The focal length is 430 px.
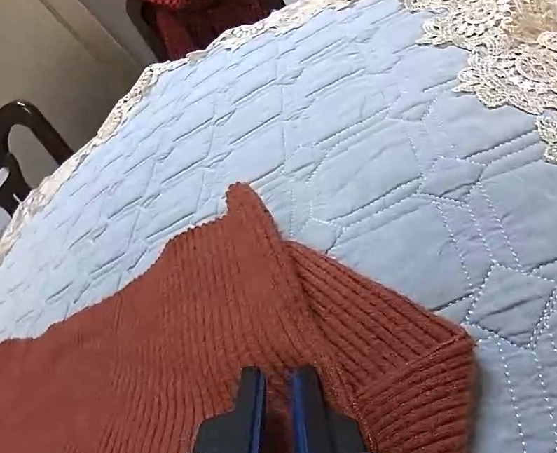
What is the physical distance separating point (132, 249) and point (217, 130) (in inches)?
4.31

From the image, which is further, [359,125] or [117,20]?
[117,20]

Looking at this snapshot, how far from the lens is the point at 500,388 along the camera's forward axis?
9.7cm

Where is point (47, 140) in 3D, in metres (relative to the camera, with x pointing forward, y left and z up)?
(0.811, 0.485, 0.192)

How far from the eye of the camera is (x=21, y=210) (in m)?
0.675

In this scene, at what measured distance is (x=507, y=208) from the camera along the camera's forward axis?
13.1 cm

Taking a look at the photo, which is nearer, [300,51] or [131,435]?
[131,435]

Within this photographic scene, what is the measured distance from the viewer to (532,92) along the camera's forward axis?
0.527 ft

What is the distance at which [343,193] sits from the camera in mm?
185

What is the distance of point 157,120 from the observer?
429 mm

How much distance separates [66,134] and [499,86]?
1252mm

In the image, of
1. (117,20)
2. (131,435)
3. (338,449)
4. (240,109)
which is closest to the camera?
(338,449)

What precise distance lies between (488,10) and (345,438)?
0.799 ft

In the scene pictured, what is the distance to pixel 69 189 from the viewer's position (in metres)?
0.485

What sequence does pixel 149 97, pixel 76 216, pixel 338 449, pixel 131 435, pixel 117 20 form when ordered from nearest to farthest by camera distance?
pixel 338 449, pixel 131 435, pixel 76 216, pixel 149 97, pixel 117 20

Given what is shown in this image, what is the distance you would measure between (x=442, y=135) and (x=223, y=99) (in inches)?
8.95

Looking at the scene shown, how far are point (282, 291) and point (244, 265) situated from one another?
0.026 m

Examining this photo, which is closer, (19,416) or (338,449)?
(338,449)

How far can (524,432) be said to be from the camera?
0.086m

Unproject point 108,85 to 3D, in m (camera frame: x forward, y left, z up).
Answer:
(1.079, 0.460, 0.397)

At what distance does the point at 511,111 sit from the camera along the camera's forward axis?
6.22 inches

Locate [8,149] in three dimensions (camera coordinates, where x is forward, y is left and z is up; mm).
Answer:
(835, 612, 192)

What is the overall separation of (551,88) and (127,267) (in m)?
0.252
